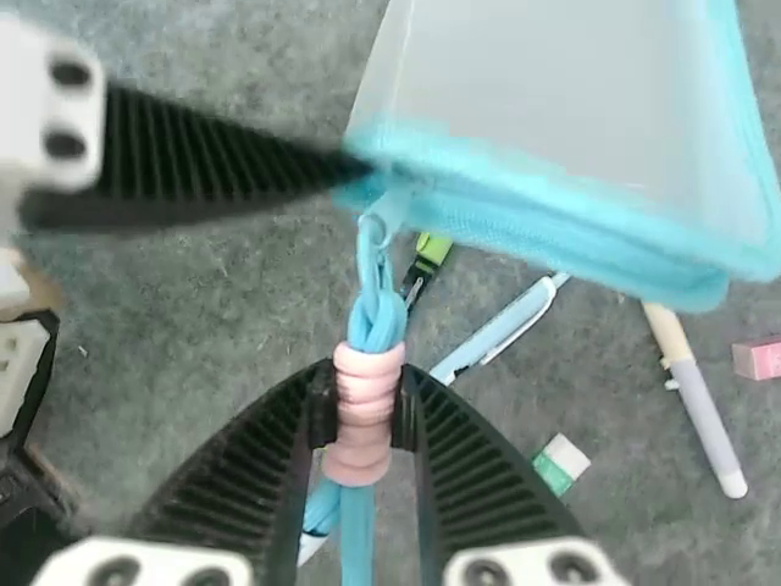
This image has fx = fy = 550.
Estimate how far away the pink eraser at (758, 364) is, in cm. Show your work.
Physical size ≈ 1.9 cm
Edges: (755, 341), (760, 379)
Size in pixels = √((760 - 755)² + (379 - 341)²) = 38 px
Distance from the camera = focal length · physical size / size in pixels = 550 · 1.9 / 38 = 27.5 cm
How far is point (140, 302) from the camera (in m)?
0.247
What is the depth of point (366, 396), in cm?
12.1
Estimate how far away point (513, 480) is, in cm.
9.2
